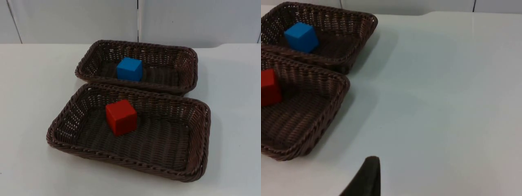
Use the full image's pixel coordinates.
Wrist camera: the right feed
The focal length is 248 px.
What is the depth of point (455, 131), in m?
0.46
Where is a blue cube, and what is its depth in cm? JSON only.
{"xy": [301, 37], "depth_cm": 57.1}
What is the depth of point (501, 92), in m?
0.51
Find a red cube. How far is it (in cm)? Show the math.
Location: (269, 87)
Edge pixels: (271, 68), (271, 104)
Size in pixels = 104 - 68 = 36 px
Physical size ≈ 7.2 cm
Distance = focal length · physical size / size in pixels = 248 · 7.2 / 36 = 49.6 cm
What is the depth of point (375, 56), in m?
0.61
